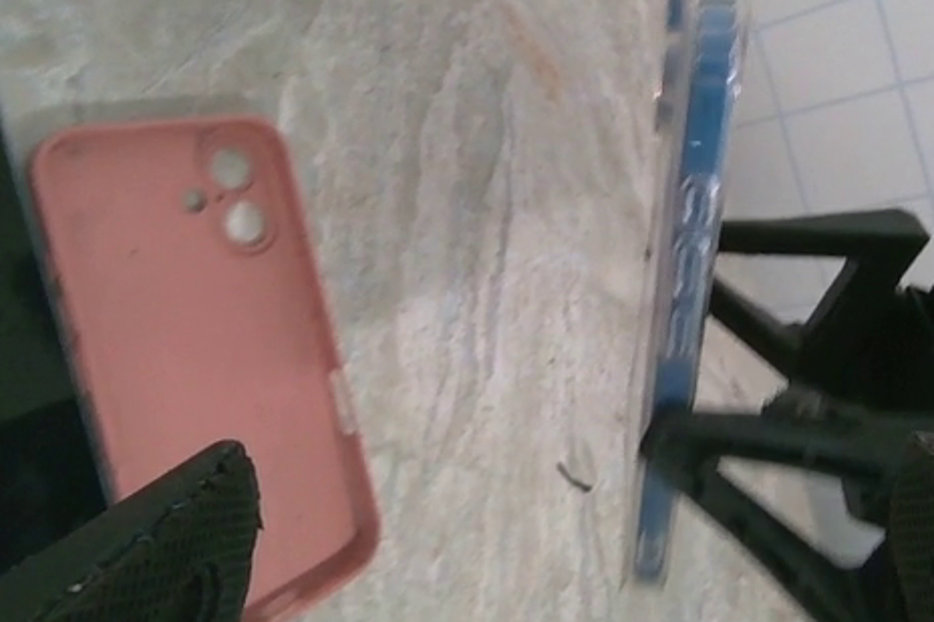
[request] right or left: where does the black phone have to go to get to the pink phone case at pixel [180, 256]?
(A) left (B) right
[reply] (B)
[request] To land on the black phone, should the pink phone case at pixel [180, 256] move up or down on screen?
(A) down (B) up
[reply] (A)
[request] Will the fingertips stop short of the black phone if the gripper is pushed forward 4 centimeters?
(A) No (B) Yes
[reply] (B)
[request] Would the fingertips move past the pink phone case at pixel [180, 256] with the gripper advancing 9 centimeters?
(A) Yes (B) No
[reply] (B)
